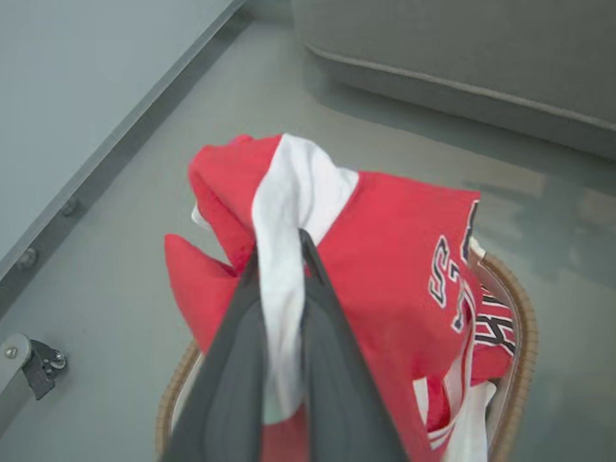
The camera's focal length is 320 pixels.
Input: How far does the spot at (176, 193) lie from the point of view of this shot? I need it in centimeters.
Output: around 51.9 cm
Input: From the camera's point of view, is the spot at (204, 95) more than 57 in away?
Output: nope
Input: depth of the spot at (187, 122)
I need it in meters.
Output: around 0.581 m
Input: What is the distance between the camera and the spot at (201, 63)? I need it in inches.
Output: around 25.4 in
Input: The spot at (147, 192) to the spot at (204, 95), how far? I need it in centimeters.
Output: around 23.6 cm
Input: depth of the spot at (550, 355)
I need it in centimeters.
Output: around 38.2 cm
